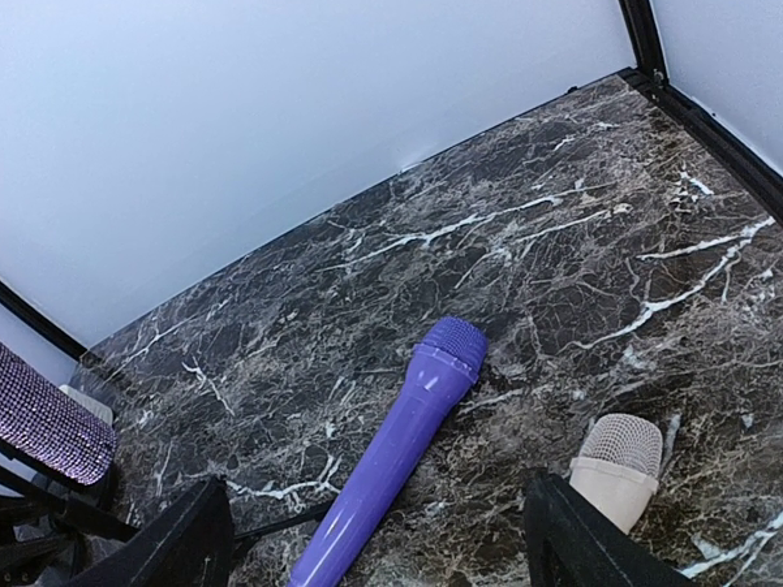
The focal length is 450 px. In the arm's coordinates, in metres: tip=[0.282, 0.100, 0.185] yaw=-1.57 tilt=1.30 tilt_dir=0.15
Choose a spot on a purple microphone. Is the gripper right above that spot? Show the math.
Purple microphone: at (446, 365)
Where the gripper would land: (540, 571)
Offset right in the picture ~ -0.029 m
Offset up in the picture ~ 0.133 m
Picture right, in the arm's axes = (cos(yaw), sin(yaw)) = (cos(-1.57), sin(-1.57)) = (0.001, -1.000)
Picture up, in the arm's axes = (-sin(yaw), cos(yaw)) = (1.000, 0.001)
Move = offset right * picture right + offset up * picture up = -0.029 * (0.001, -1.000) + 0.133 * (1.000, 0.001) = (0.133, 0.029) m
Goal = tip + move = (0.282, 0.100) + (0.133, 0.029) = (0.415, 0.129) m
Length of the move = sqrt(0.133**2 + 0.029**2) = 0.136 m
Lined up (within 0.02 m)? 0.136 >= 0.02, so no
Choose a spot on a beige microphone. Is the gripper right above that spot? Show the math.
Beige microphone: at (616, 462)
Where the gripper would land: (540, 571)
Offset right in the picture ~ 0.055 m
Offset up in the picture ~ 0.037 m
Picture right, in the arm's axes = (cos(yaw), sin(yaw)) = (cos(-1.57), sin(-1.57)) = (0.001, -1.000)
Picture up, in the arm's axes = (-sin(yaw), cos(yaw)) = (1.000, 0.001)
Move = offset right * picture right + offset up * picture up = 0.055 * (0.001, -1.000) + 0.037 * (1.000, 0.001) = (0.037, -0.055) m
Goal = tip + move = (0.282, 0.100) + (0.037, -0.055) = (0.319, 0.045) m
Length of the move = sqrt(0.037**2 + (-0.055)**2) = 0.066 m
Lined up (within 0.02 m)? 0.066 >= 0.02, so no
